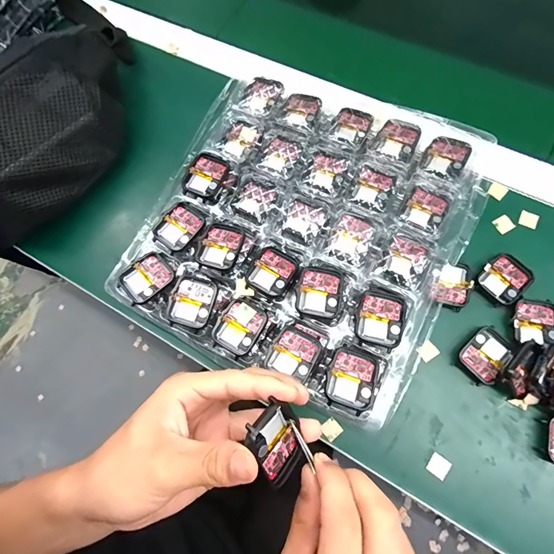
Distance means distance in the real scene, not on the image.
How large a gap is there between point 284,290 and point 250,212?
86 mm

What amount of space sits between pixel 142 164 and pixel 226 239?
16.7 centimetres

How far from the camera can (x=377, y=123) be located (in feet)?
1.142

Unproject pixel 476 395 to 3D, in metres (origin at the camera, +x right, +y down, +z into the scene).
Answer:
(0.171, 0.102, 0.298)

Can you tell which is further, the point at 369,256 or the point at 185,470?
the point at 369,256

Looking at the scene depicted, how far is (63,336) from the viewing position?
42.97 inches

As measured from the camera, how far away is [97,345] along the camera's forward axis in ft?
3.608

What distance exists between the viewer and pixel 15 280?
111.9cm

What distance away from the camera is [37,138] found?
1.080 ft

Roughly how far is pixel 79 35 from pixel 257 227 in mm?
285

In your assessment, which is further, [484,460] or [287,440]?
[484,460]

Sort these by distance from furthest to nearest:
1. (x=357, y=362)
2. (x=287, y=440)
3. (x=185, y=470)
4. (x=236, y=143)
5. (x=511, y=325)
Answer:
(x=236, y=143) > (x=511, y=325) > (x=357, y=362) > (x=287, y=440) > (x=185, y=470)

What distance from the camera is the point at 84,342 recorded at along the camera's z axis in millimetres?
1096

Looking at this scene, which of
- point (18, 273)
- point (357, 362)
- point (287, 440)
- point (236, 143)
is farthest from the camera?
point (18, 273)

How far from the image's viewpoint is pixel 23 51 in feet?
1.080

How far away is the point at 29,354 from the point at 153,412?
110.3 centimetres

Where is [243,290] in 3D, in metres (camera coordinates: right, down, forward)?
(-0.029, 0.012, 0.304)

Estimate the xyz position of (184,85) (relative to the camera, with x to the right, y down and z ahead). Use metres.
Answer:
(-0.117, -0.243, 0.439)

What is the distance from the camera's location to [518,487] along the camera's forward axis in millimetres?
277

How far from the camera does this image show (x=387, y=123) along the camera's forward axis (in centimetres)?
34.8

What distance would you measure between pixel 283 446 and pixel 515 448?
208 millimetres

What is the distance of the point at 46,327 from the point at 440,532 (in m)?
1.262

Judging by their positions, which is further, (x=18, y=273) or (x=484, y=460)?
(x=18, y=273)
